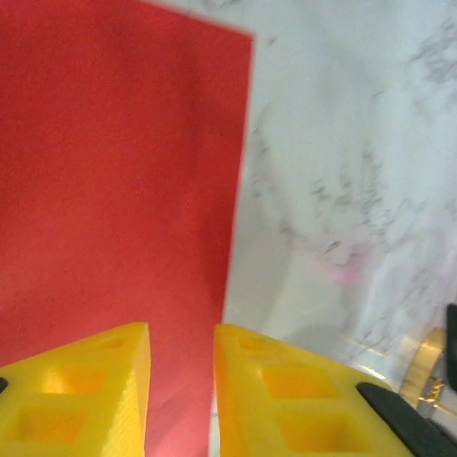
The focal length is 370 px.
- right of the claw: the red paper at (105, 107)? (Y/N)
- N
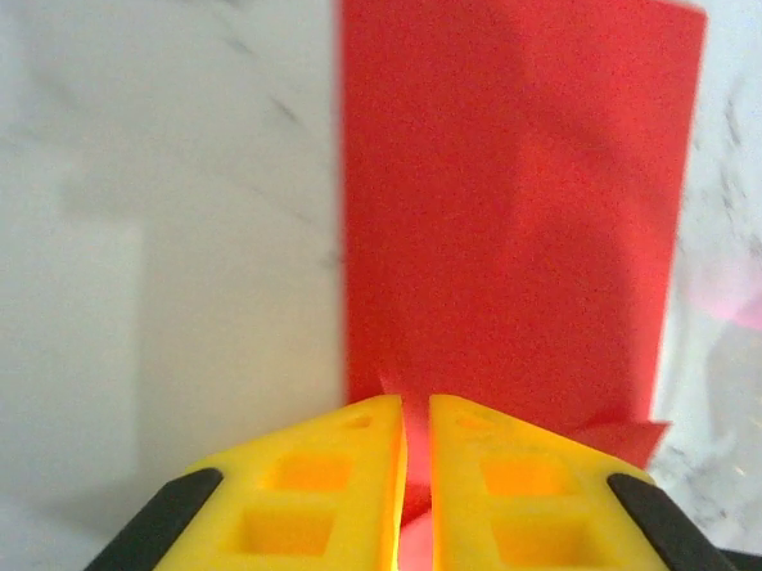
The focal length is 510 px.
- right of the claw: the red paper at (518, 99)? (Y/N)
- Y
